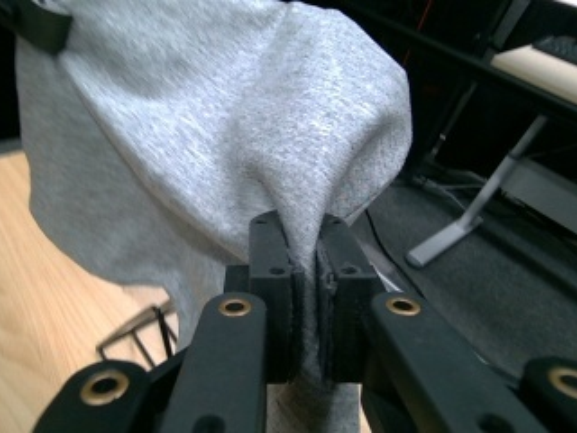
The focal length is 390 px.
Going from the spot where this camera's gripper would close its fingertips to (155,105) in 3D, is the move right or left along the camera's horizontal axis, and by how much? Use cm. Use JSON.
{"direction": "left", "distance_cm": 5.8}

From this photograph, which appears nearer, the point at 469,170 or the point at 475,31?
the point at 475,31

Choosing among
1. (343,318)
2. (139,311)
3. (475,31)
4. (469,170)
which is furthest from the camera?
(469,170)

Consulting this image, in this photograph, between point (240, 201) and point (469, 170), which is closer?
point (240, 201)

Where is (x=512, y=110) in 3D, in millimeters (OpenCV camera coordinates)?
(975, -461, 1774)

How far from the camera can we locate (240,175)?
133 mm

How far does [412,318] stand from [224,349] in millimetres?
33

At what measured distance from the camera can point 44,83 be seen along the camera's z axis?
178mm

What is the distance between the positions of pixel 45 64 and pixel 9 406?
279 mm

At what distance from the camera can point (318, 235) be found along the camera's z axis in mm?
98

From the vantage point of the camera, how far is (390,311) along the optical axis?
72mm

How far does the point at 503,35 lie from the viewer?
1408 millimetres

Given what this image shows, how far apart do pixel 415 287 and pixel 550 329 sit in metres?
0.48

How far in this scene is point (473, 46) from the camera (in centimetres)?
139.7

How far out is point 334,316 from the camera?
8.2 centimetres

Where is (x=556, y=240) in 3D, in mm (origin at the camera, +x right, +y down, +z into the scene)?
(1175, 108, 1805)

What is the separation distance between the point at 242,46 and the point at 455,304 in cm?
140.5

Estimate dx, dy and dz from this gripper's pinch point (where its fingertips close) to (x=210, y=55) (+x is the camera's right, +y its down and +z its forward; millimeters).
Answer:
(-35, -77, 55)

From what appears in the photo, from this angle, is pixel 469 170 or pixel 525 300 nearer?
pixel 525 300

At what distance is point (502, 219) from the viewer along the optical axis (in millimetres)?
1833

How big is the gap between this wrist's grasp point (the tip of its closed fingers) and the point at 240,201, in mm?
28

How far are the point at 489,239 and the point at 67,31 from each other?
1.81m

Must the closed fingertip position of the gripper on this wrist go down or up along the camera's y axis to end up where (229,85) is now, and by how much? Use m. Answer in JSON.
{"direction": "up", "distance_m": 0.062}

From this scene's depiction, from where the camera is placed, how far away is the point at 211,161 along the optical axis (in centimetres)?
14.9

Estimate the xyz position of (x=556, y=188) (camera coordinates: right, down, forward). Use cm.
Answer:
(92.5, -9.7, 142.0)

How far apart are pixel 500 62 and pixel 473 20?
70.8cm

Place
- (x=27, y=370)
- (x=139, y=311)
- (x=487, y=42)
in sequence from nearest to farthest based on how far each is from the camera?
(x=27, y=370)
(x=139, y=311)
(x=487, y=42)
